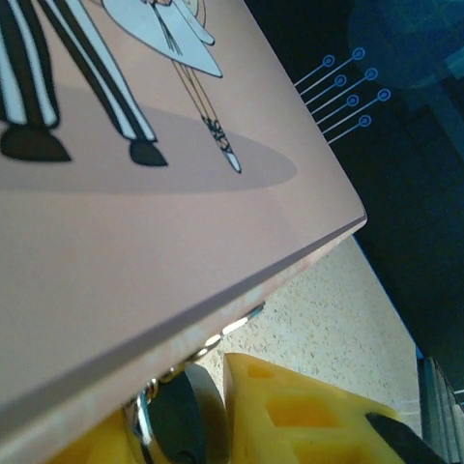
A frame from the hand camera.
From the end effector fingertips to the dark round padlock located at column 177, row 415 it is 1.5 centimeters.
